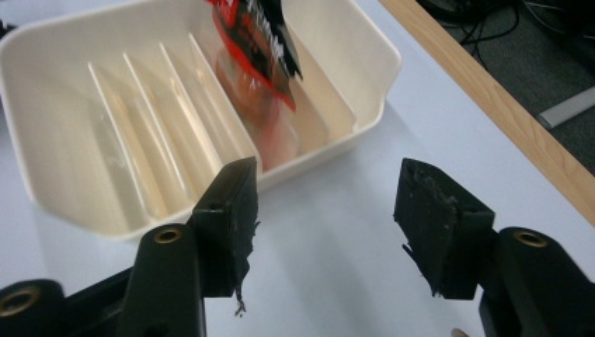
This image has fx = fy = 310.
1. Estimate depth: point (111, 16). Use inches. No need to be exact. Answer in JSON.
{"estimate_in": 8}
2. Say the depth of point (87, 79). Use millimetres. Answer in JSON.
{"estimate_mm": 230}
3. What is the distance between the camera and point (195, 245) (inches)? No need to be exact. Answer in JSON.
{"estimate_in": 3}
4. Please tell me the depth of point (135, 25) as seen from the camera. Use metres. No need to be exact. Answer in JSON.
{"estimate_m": 0.22}
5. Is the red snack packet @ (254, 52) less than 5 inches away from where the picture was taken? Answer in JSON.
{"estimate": false}
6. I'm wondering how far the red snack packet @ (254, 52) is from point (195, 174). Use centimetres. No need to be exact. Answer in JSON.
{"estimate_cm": 12}
